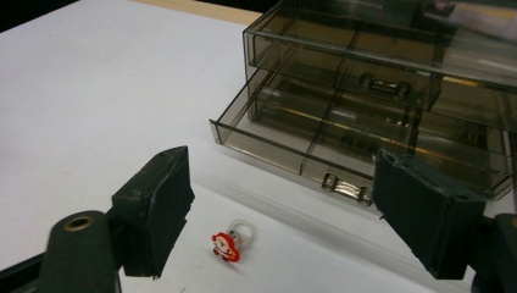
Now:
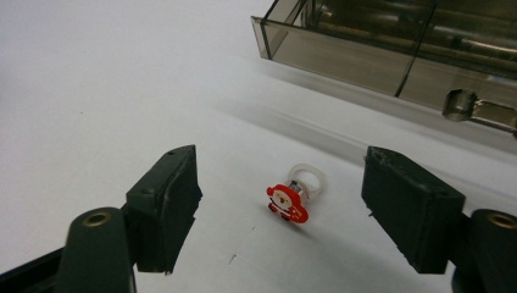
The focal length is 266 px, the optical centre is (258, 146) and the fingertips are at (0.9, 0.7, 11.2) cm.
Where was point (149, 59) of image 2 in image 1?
[131, 133]
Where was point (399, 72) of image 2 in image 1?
[298, 161]
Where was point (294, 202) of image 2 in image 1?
[230, 245]
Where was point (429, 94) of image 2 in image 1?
[317, 174]
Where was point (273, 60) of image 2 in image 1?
[224, 145]
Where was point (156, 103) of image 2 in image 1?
[133, 168]
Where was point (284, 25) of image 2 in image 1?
[229, 127]
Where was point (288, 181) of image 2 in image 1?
[228, 230]
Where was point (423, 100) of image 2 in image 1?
[315, 178]
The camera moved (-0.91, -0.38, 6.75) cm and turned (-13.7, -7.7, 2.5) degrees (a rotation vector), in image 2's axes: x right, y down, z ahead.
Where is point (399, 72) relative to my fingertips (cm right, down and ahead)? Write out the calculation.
Match in image 1: (298, 161)
Lens distortion: small
With the camera's turn undone = (298, 161) rotated by (13.7, 7.7, -2.5) degrees = (336, 94)
Shift in x = 336 - 399 = -63 px
Pixels from centre = 336 - 258 = 78 px
Depth = (focal length · move right - pixels from centre · move ahead) / shift = (266 · (-0.91) - 78 · 6.75) / (-63) = (-242.06 - 526.5) / (-63) = -768.56 / (-63) = 12.2 cm
Right of the camera = (x - centre x) · depth / focal length = (399 - 258) · 12.2 / 266 = 6.5 cm
Down from the camera = (y - centre y) · depth / focal length = (72 - 146) · 12.2 / 266 = -3.4 cm
From the fingertips = (right, down, depth) - fingertips = (6.5, -3.4, 12.2) - (0.9, 0.7, 11.2) = (5.6, -4.1, 1.0) cm
Between the fingers? no
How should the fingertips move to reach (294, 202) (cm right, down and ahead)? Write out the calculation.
Match in image 1: (230, 245)
Lens distortion: small
With the camera's turn undone = (230, 245) rotated by (13.7, 7.7, -2.5) degrees = (269, 177)
Shift in x = 269 - 294 = -25 px
Pixels from centre = 269 - 258 = 11 px
Depth = (focal length · move right - pixels from centre · move ahead) / shift = (266 · (-0.91) - 11 · 6.75) / (-25) = (-242.06 - 74.25) / (-25) = -316.31 / (-25) = 12.7 cm
Right of the camera = (x - centre x) · depth / focal length = (294 - 258) · 12.7 / 266 = 1.7 cm
Down from the camera = (y - centre y) · depth / focal length = (202 - 146) · 12.7 / 266 = 2.7 cm
From the fingertips = (right, down, depth) - fingertips = (1.7, 2.7, 12.7) - (0.9, 0.7, 11.2) = (0.8, 2.0, 1.5) cm
Between the fingers? no
